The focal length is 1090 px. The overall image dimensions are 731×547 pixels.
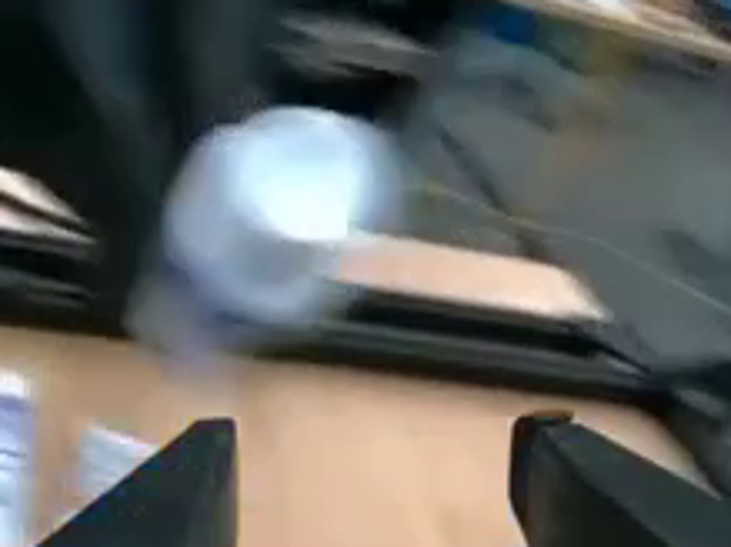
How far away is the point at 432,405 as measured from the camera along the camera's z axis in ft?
2.184

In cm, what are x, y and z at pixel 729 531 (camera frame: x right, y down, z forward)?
(2.6, 1.9, 8.0)

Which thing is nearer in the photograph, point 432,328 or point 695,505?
point 695,505

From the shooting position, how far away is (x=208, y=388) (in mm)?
599

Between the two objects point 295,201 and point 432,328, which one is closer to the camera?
point 295,201

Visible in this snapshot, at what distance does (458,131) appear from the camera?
3.718m

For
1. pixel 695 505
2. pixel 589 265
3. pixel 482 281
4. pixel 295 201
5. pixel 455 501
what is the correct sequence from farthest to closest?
pixel 589 265, pixel 482 281, pixel 455 501, pixel 295 201, pixel 695 505

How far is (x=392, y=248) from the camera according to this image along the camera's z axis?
0.819 metres

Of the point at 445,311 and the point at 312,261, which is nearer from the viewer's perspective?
the point at 312,261

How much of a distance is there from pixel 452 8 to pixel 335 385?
391 mm

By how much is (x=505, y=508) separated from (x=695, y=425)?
0.638ft

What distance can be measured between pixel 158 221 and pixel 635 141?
4.310 meters

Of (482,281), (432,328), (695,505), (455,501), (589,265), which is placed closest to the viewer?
(695,505)

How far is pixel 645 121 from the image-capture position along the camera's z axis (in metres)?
4.590

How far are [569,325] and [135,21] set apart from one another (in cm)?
60.5

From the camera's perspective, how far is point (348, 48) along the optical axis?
10.77 inches

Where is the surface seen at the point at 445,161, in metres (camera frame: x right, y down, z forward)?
(0.244, -0.350, 3.442)

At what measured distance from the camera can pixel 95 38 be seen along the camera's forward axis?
19.9 centimetres

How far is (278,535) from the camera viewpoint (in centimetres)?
52.2

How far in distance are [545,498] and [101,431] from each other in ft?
1.466

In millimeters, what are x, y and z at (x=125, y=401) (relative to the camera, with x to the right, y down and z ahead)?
(-127, 67, 561)

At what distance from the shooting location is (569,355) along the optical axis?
29.50 inches
